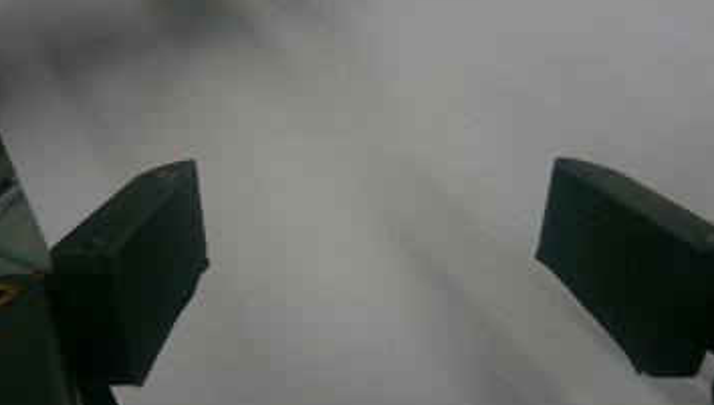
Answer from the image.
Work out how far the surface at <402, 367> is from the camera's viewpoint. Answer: 6.2 inches
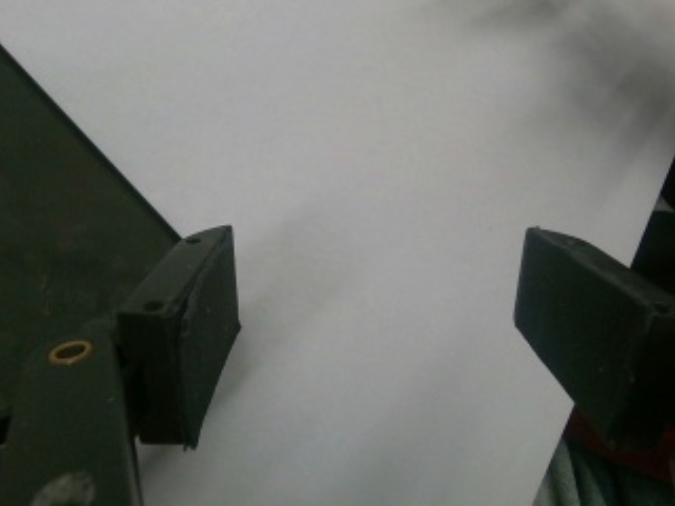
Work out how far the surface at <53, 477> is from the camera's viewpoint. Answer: 1.8 inches
